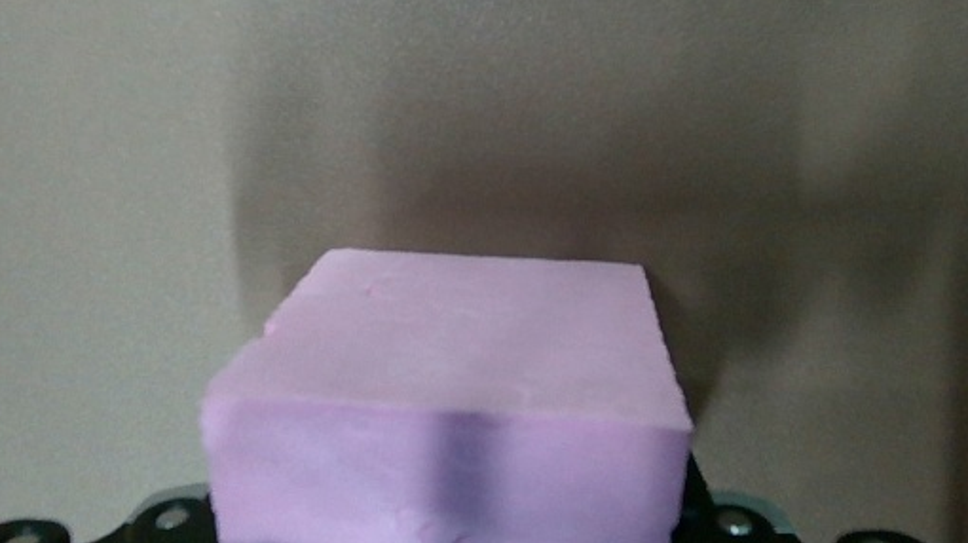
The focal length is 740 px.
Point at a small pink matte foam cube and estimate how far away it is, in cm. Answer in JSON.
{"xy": [446, 443], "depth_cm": 9.4}
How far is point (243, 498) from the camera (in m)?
0.10
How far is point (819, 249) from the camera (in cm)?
14.3
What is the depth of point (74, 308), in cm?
15.6
